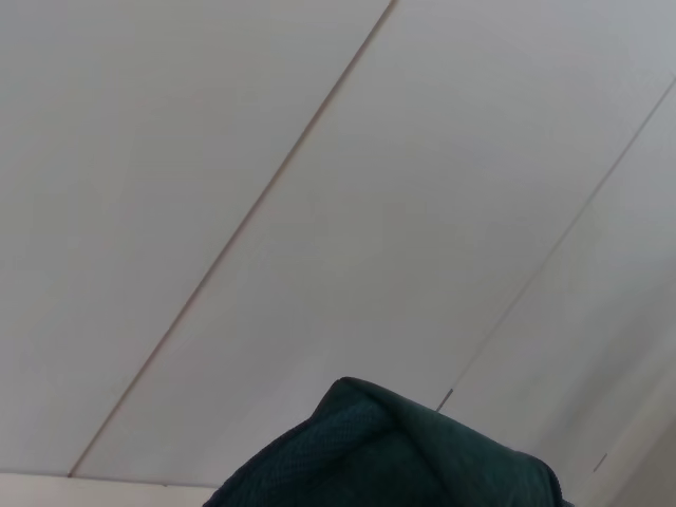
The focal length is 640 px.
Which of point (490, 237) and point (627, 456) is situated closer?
point (490, 237)

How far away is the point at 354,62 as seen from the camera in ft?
1.252

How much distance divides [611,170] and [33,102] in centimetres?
56.8

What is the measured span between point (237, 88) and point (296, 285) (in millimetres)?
158

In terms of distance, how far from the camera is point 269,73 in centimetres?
34.7

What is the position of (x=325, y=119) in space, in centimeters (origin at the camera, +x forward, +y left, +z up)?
(38.9, 0.3, 8.3)

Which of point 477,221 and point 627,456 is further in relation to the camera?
point 627,456

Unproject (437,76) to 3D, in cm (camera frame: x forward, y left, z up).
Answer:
(43.4, -7.2, 12.1)

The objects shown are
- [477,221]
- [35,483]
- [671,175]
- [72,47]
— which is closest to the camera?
[72,47]

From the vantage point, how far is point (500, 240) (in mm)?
596

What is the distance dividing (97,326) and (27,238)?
0.238 feet

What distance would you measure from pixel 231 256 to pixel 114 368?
0.096 m

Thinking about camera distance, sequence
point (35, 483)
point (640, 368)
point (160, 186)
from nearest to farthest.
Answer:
point (160, 186) < point (35, 483) < point (640, 368)

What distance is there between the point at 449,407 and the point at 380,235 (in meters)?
0.306

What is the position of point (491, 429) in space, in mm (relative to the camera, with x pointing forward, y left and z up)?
(820, -203, -219)

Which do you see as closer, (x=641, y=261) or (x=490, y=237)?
(x=490, y=237)

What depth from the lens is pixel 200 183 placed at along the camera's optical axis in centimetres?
35.5

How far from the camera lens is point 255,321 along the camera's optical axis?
44.2 cm

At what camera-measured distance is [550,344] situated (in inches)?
31.58

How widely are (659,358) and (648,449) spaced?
0.488 metres

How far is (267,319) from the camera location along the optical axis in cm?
44.9

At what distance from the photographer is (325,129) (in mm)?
393

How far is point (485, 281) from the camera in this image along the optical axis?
618mm
